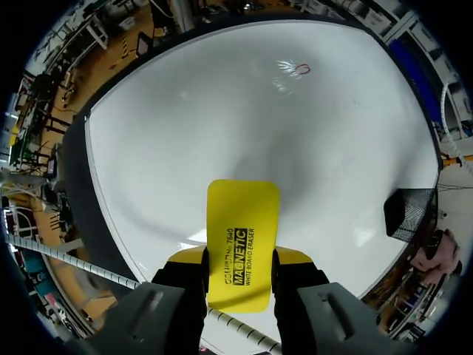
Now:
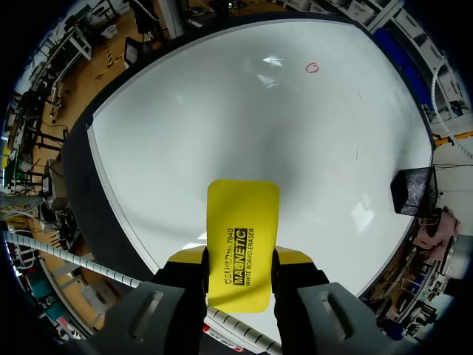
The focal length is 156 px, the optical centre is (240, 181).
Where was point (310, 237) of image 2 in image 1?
hidden
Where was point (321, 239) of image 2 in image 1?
hidden
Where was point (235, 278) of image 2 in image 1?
moved
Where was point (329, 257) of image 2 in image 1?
hidden
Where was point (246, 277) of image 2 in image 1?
moved
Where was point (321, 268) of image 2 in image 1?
hidden
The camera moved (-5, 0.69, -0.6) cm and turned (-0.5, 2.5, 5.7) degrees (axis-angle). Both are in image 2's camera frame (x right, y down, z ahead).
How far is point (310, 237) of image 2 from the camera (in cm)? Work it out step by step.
Same point in image 1: hidden, so can't triangulate
Depth ≈ 18.2 cm
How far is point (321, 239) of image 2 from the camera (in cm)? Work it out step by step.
Same point in image 1: hidden, so can't triangulate
Depth ≈ 18.2 cm
